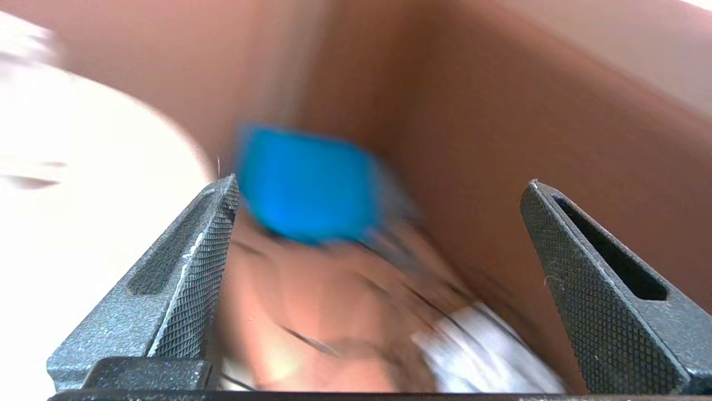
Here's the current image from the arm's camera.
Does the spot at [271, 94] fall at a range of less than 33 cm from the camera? No.
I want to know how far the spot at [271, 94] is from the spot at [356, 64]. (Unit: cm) About 19.3 cm apart.
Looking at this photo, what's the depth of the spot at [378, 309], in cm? I'd say 62.2 cm.
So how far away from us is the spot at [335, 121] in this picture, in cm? I'd say 81.4 cm.
